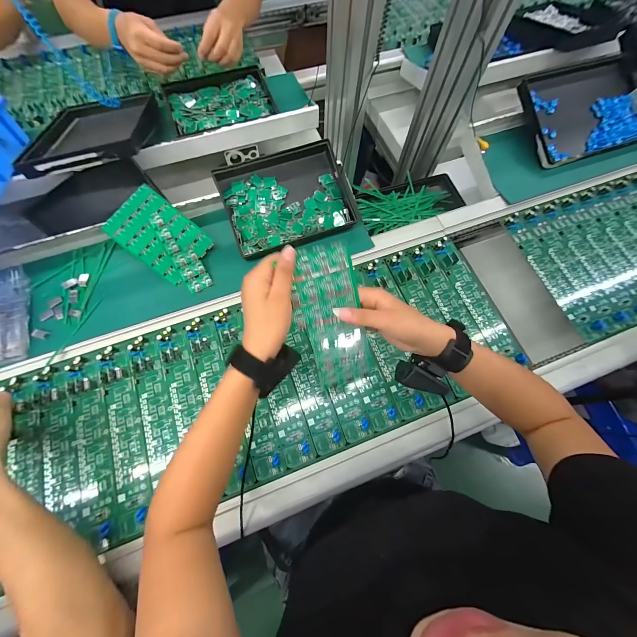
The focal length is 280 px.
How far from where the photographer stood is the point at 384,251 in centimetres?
55.3

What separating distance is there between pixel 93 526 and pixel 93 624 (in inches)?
5.08

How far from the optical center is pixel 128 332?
499 millimetres

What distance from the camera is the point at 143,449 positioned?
437 mm

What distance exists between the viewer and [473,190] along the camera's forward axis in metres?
0.69

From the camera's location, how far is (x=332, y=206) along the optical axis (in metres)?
0.56

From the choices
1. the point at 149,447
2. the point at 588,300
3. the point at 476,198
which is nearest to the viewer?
the point at 149,447

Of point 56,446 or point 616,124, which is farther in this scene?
point 616,124

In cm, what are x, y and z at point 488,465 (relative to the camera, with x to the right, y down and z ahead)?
(70.9, 61.5, 115.4)

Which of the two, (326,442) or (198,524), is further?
(326,442)

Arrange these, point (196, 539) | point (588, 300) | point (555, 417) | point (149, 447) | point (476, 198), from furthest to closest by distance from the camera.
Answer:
1. point (476, 198)
2. point (588, 300)
3. point (149, 447)
4. point (555, 417)
5. point (196, 539)

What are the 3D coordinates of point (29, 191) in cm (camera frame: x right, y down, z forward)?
(-60.8, -26.7, 58.2)

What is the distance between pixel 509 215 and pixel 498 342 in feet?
1.00

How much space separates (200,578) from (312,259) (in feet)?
1.03

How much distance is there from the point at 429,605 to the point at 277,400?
30.0cm

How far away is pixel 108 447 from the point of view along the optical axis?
1.440 feet

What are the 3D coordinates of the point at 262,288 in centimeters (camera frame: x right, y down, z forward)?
(-5.7, -3.1, 28.5)

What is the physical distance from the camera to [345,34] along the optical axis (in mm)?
420

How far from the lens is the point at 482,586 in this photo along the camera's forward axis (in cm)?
27.9

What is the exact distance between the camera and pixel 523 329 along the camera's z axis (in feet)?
2.27

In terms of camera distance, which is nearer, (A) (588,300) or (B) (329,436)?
(B) (329,436)

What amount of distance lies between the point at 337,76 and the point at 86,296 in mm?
608

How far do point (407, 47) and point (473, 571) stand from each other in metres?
1.21
